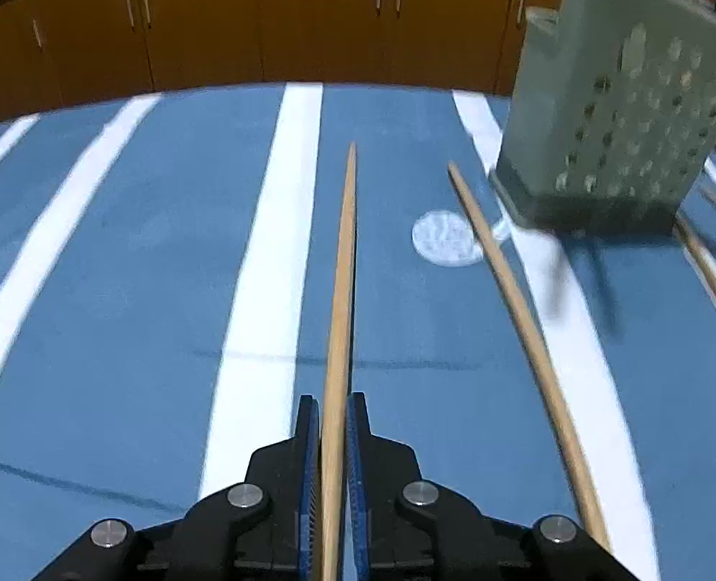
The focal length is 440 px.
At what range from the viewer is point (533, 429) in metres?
0.15

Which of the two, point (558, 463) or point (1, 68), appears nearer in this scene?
point (558, 463)

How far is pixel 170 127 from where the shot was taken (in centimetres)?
27.2

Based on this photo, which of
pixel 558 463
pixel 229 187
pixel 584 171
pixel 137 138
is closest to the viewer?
pixel 558 463

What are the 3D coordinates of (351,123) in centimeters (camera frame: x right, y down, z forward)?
(-0.3, -11.1, 28.3)

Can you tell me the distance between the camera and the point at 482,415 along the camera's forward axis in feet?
0.49

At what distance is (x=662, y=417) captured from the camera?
0.492ft

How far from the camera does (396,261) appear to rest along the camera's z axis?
0.20m

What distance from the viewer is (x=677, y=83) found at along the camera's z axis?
0.511 ft

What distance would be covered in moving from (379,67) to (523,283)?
49.78 inches

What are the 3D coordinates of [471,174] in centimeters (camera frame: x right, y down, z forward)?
(6.8, -6.9, 25.4)

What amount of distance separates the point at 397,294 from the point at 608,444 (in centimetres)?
10.7

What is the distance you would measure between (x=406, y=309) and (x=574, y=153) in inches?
4.49

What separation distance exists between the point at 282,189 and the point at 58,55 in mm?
1467

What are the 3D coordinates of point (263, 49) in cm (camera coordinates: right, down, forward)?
(-27.7, -73.3, 118.5)

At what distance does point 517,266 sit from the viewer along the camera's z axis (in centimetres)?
20.3

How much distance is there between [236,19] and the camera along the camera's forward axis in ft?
3.60

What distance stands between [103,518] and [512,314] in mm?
176

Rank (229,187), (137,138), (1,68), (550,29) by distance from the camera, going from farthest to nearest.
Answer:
(1,68), (137,138), (229,187), (550,29)

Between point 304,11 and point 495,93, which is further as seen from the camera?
point 495,93

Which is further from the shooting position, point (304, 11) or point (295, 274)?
point (304, 11)

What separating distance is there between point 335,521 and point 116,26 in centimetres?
148.8

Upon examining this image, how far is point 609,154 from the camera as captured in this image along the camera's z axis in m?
0.19
